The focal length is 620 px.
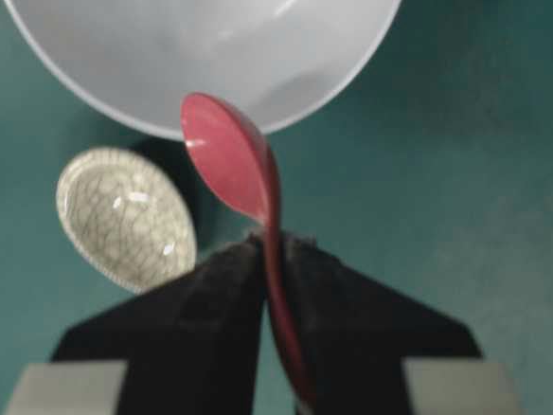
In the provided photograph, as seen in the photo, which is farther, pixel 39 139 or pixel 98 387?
pixel 39 139

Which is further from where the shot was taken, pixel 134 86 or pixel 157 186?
pixel 157 186

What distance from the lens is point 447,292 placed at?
1.020 ft

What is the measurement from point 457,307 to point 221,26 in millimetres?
181

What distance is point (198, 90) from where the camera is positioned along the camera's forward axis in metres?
0.241

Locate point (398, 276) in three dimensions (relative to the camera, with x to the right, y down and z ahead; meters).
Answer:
(0.062, 0.035, 0.310)

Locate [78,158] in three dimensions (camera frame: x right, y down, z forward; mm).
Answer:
(-87, -21, 271)

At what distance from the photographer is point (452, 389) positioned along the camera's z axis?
7.4 centimetres

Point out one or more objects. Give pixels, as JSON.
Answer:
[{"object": "scoop", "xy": [226, 154]}]

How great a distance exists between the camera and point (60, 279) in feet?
1.071

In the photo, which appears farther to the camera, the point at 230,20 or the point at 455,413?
the point at 230,20

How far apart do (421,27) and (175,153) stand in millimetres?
125

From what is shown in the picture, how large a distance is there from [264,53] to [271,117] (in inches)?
1.46

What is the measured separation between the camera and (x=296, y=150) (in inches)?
11.41

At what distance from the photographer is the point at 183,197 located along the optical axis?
30.3 cm

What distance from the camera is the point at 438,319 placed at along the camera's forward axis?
0.292 feet

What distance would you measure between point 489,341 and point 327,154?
132 millimetres

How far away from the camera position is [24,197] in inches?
12.20
